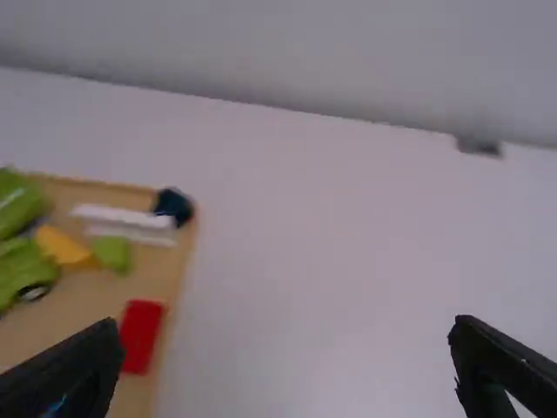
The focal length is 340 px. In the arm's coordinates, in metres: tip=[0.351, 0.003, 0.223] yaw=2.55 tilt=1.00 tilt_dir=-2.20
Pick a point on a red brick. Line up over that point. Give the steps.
Red brick: pixel (141, 334)
Going straight down, the gripper lands at: (272, 393)
Error right in the picture ≈ -0.121 m
Error up in the picture ≈ 0.046 m
Picture right, in the arm's axes = (cos(yaw), sin(yaw)) = (cos(2.55), sin(2.55)) = (-0.830, 0.558)
Picture up, in the arm's axes = (-sin(yaw), cos(yaw)) = (-0.558, -0.830)
Move = error right × picture right + error up × picture up = -0.121 × (-0.830, 0.558) + 0.046 × (-0.558, -0.830) = (0.075, -0.106) m
Target = tip + move = (0.351, 0.003) + (0.075, -0.106) = (0.426, -0.103) m
Length of the move = √(0.075² + (-0.106)²) = 0.130 m
Lined up already (within 0.02 m)? 0.130 ≥ 0.02, so no
